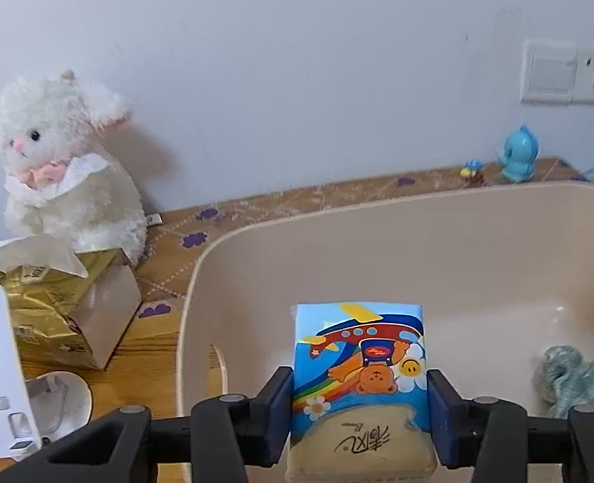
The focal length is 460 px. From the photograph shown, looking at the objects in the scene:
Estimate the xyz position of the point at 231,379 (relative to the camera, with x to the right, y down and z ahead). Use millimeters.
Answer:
(-41, 83, 271)

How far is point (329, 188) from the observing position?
1.897ft

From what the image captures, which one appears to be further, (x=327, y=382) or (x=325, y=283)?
(x=325, y=283)

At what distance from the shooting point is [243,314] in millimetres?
305

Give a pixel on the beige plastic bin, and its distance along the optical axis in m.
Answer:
[483,230], 0.307 m

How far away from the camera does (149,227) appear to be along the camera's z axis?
557 mm

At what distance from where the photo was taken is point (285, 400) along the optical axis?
0.13m

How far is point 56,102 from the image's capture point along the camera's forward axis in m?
0.40

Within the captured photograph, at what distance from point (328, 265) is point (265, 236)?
0.162 ft

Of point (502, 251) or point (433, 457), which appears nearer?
point (433, 457)

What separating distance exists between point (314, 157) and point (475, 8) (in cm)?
27.9

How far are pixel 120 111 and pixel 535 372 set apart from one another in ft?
1.44

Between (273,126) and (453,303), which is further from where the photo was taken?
(273,126)

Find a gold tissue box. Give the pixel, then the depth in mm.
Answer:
(65, 310), 334 mm

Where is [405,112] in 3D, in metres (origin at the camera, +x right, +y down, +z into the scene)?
(0.133, -0.164, 0.553)

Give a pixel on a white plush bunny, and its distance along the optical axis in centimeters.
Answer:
(65, 169), 41.7 centimeters

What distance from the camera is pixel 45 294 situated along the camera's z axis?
348mm

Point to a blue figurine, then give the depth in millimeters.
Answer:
(519, 157), 526 millimeters

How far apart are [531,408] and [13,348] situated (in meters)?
0.36

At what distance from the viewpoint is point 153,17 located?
455 mm

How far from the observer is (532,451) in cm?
8.3

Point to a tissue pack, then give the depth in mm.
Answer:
(359, 384), 138 mm
